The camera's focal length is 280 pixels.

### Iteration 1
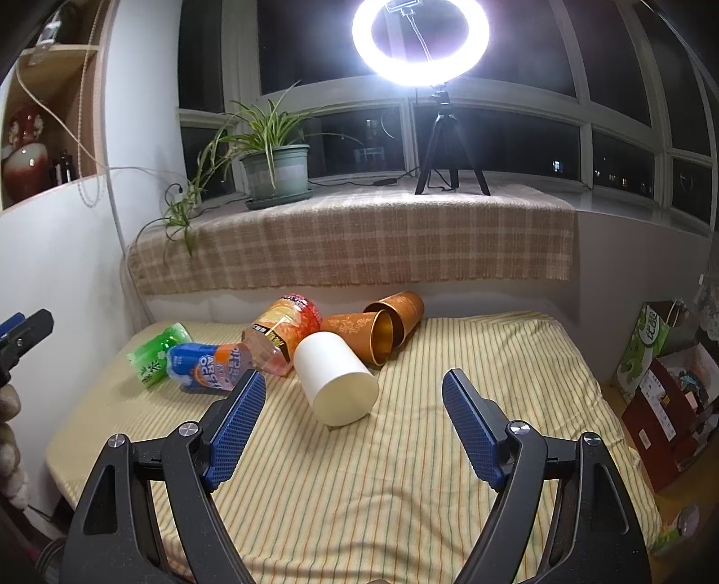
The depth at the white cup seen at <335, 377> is 10 in.
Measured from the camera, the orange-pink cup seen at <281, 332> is 13 in away.
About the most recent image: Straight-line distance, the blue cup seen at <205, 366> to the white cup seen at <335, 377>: 7 in.
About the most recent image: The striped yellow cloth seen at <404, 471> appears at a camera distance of 9 in.

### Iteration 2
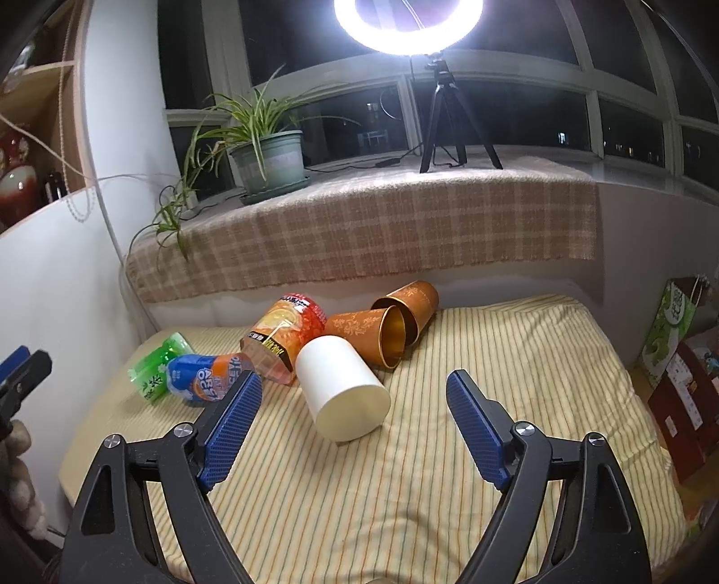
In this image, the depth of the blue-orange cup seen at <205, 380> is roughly 11 in.

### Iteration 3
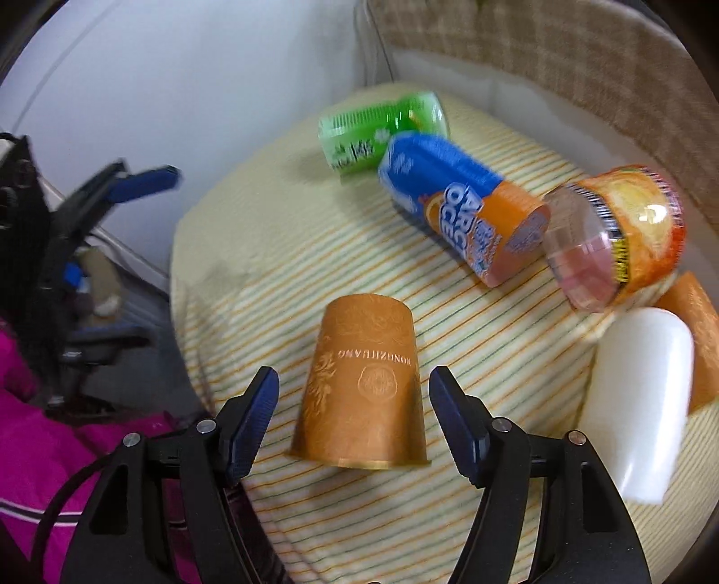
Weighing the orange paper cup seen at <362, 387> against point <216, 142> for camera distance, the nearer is the orange paper cup seen at <362, 387>.
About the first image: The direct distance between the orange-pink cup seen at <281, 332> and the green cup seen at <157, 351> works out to 9 in.

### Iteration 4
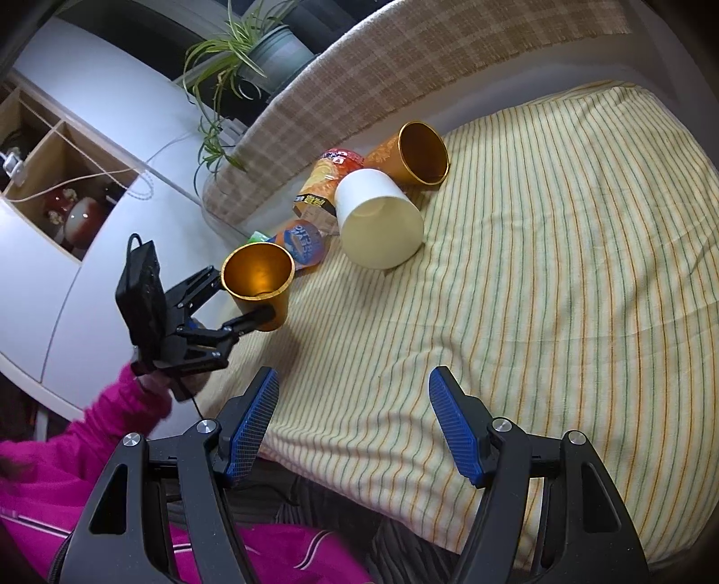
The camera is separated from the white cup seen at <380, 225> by 9 in.

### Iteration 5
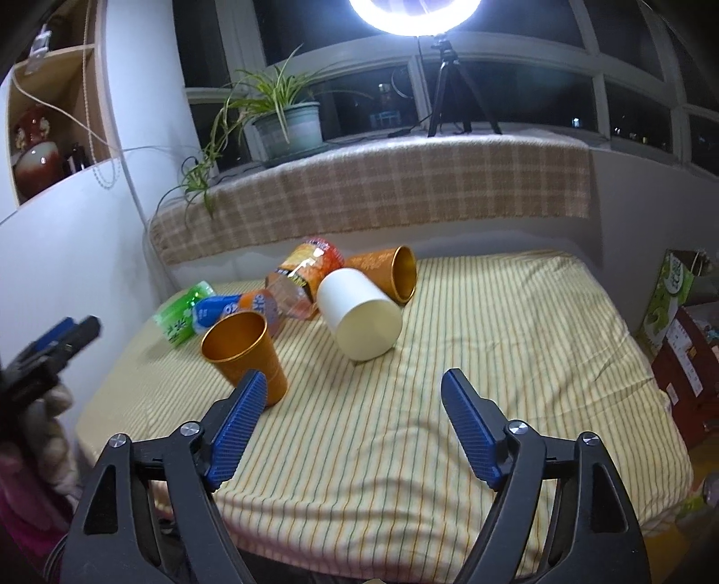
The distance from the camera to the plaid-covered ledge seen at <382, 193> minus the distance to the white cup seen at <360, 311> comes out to 6 in.
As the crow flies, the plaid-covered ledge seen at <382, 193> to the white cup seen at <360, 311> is 9 in.
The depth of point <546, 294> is 12 in.
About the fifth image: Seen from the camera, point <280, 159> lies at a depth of 19 in.
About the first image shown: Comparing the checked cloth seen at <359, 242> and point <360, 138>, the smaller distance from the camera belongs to the checked cloth seen at <359, 242>.
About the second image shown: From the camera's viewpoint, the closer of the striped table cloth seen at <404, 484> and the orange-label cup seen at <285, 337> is the striped table cloth.
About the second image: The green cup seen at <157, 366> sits 13 in from the camera.
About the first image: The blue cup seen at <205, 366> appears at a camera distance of 12 in.
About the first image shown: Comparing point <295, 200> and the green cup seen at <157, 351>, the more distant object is point <295, 200>.
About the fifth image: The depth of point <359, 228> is 18 in.
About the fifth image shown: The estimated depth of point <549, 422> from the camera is 7 in.
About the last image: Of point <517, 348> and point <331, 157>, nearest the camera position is point <517, 348>.
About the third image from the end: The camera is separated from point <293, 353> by 8 in.
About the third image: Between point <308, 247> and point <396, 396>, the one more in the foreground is point <396, 396>.
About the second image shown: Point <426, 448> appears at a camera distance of 9 in.
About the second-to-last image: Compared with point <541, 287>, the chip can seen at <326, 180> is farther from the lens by 7 in.
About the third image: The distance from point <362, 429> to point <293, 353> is 4 in.
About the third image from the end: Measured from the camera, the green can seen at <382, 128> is 8 in away.
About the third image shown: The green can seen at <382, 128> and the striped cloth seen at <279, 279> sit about 6 in from each other.
